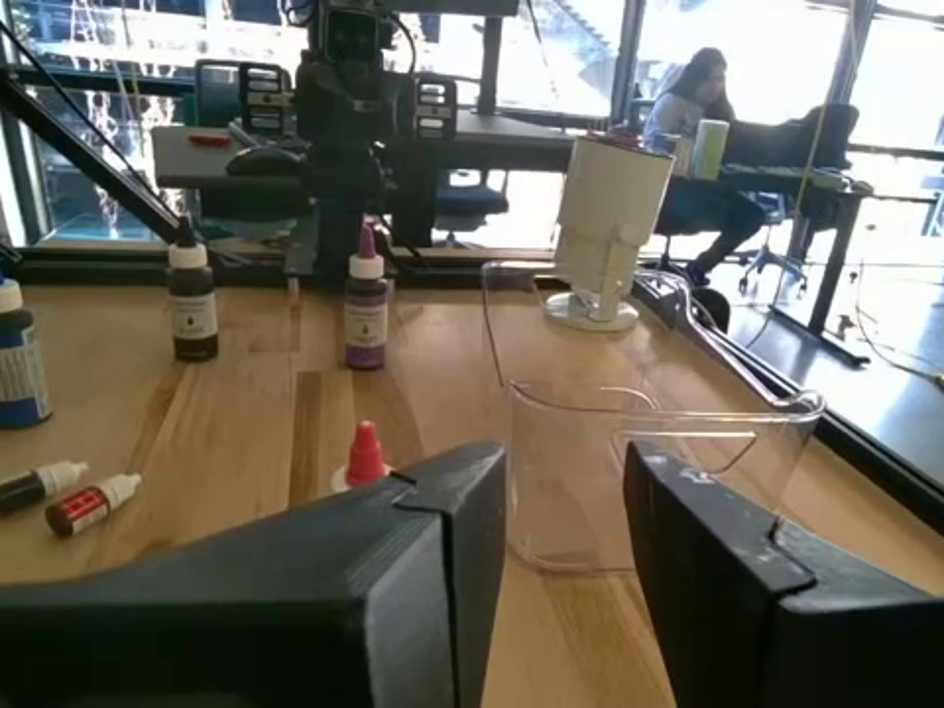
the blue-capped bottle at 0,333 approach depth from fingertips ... 0.275 m
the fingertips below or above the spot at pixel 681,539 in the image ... above
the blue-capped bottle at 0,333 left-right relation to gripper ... left
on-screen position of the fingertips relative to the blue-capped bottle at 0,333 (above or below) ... below
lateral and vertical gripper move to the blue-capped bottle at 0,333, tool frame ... 0.329 m to the left, 0.068 m down
